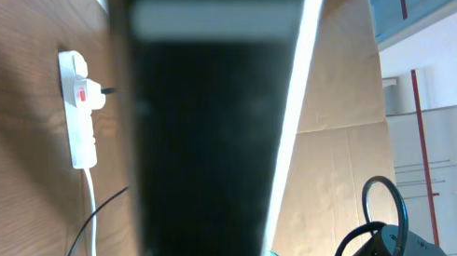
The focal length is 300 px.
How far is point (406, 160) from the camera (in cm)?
300.1
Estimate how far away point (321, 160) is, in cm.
92.4
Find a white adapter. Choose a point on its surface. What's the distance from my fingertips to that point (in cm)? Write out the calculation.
Where the fingertips would meet: pixel (195, 248), depth ≈ 9.5 cm
White adapter: pixel (82, 95), depth ≈ 50.6 cm
Ahead = object depth − fingertip depth = 50.6 − 9.5 = 41.1 cm
Right of the fingertips ≈ -19.3 cm
Down from the fingertips ≈ -11.1 cm
Distance = √(ahead² + right² + down²) = √(41.1² + (-19.3)² + (-11.1)²) = 46.7 cm
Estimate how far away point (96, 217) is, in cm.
60.3
